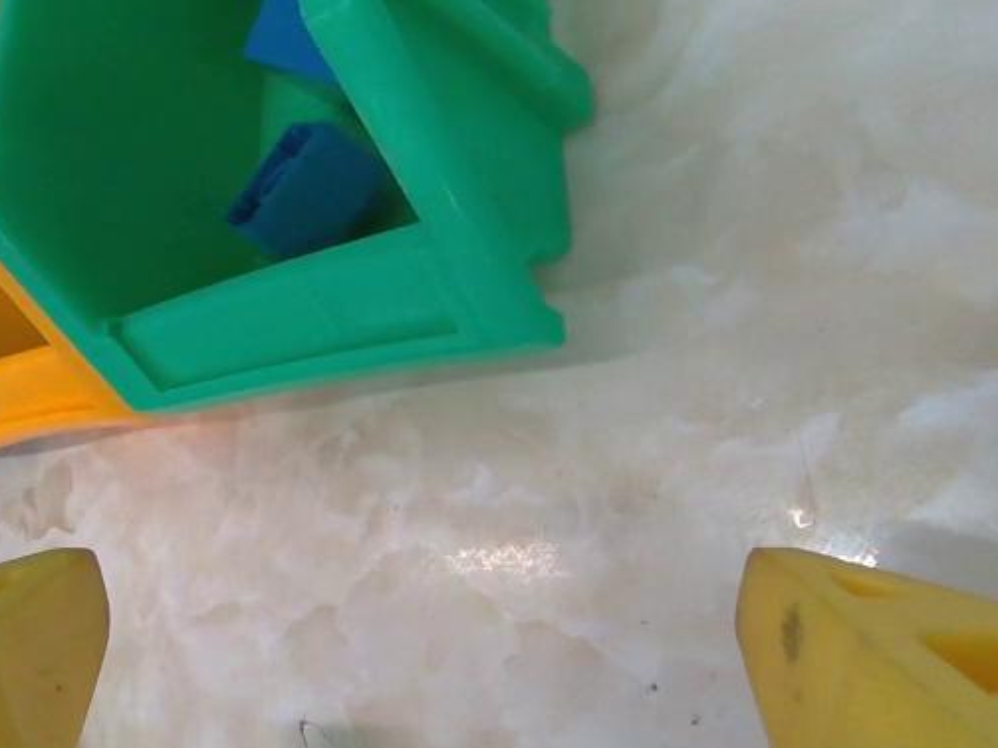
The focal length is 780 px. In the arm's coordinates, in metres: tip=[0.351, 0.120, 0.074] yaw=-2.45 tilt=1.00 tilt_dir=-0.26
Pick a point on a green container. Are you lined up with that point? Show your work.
Green container: at (125, 122)
Spot straight below the gripper: (660, 571)
Error right in the image ≈ -0.110 m
Error up in the image ≈ 0.109 m
Image right, in the arm's axes = (cos(yaw), sin(yaw)) = (cos(-2.45), sin(-2.45)) = (-0.770, -0.638)
Image up, in the arm's axes = (-sin(yaw), cos(yaw)) = (0.638, -0.770)
Move = error right * image right + error up * image up = -0.110 * (-0.770, -0.638) + 0.109 * (0.638, -0.770) = (0.154, -0.014) m
New position = tip + move = (0.351, 0.120) + (0.154, -0.014) = (0.505, 0.106) m
Distance to move = sqrt(0.154^2 + (-0.014)^2) = 0.155 m
Lined up (within 0.02 m)? 0.155 >= 0.02, so no
